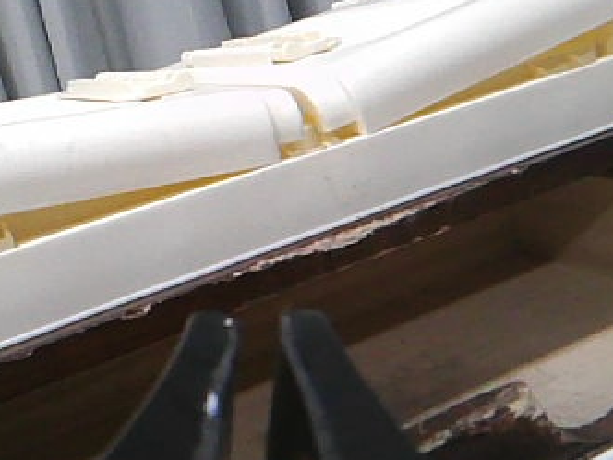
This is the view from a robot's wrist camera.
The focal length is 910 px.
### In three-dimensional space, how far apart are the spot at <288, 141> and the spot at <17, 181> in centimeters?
9.2 cm.

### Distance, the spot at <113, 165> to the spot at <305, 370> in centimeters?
19.6 cm.

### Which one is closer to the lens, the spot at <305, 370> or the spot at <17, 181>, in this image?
The spot at <305, 370>.

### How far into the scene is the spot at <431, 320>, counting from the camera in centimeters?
43.6 cm.

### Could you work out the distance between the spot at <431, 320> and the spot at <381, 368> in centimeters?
4.6 cm.

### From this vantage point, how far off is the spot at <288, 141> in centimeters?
30.8 cm.

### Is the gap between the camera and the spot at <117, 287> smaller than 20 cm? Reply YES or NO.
NO.

